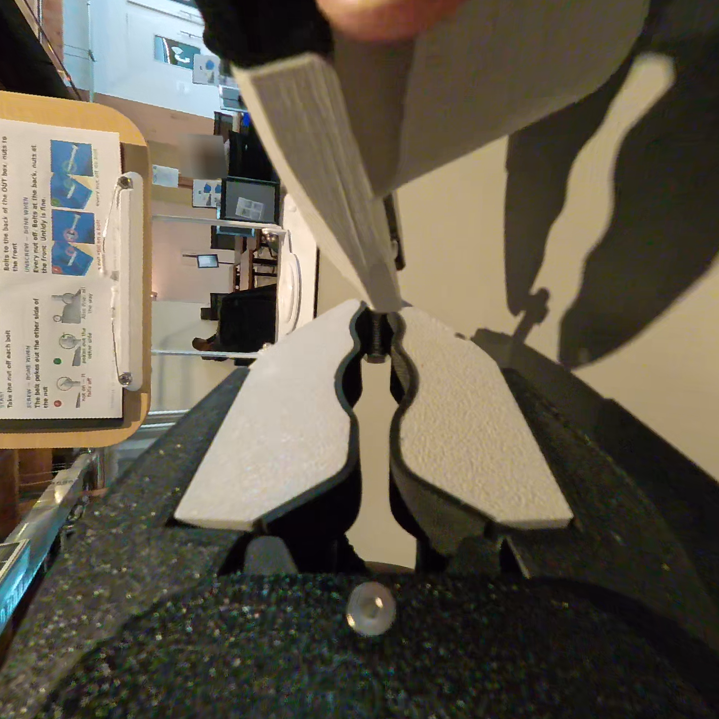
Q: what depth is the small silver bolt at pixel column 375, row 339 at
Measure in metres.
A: 0.124m
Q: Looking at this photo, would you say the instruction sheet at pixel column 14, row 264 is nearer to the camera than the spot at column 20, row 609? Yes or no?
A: Yes
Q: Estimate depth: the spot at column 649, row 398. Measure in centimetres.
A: 9.6cm
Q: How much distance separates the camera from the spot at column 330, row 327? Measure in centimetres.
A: 11.1cm
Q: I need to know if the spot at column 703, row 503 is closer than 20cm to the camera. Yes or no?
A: Yes
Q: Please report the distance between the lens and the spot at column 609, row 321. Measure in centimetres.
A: 10.4cm
